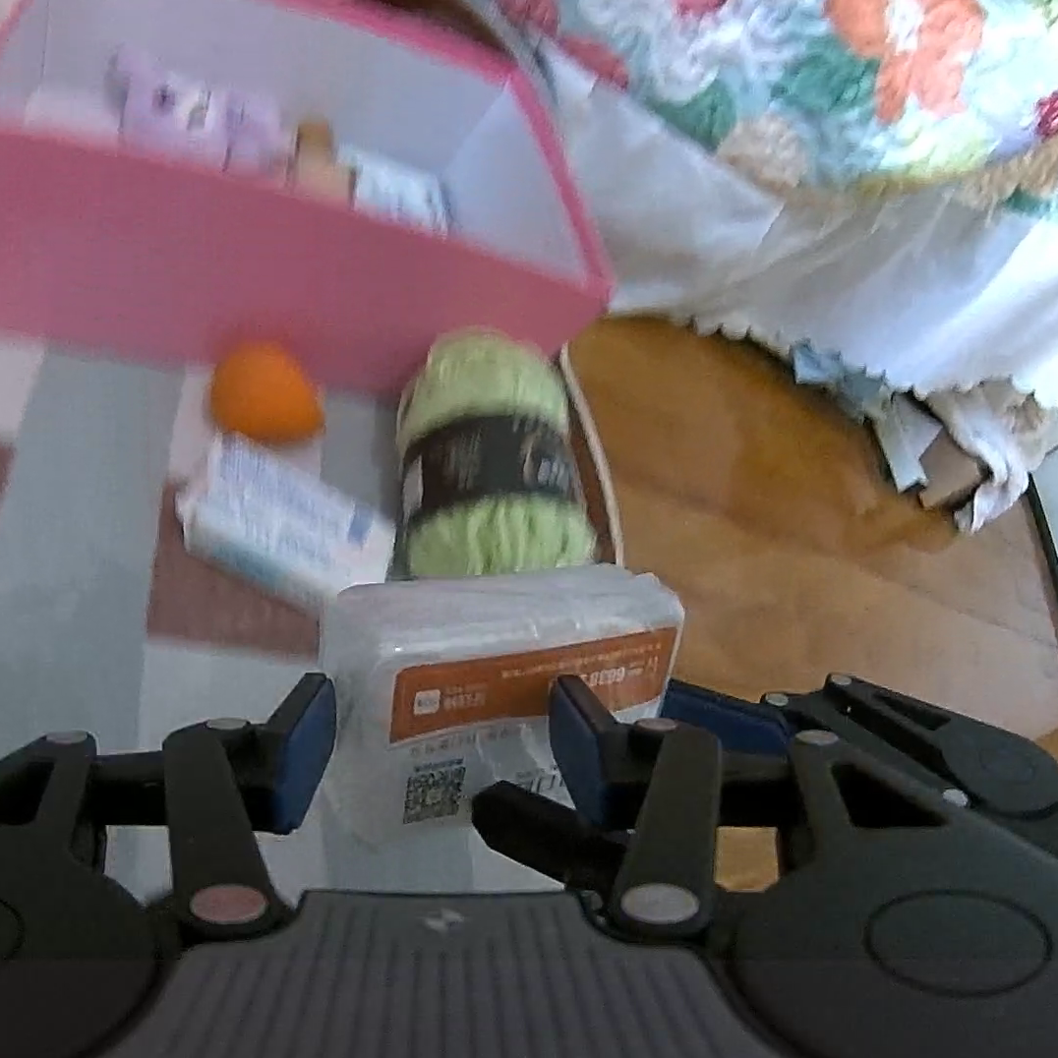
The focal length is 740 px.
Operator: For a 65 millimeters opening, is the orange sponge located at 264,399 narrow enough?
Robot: yep
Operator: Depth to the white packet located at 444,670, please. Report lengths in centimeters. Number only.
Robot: 13.8
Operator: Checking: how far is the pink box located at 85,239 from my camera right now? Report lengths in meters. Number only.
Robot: 0.227
